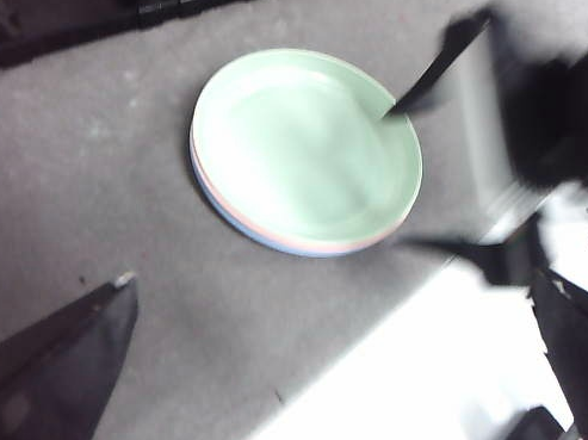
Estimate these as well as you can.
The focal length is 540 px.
distance from camera to the green plate (m): 0.484
the green plate_width (m): 0.207
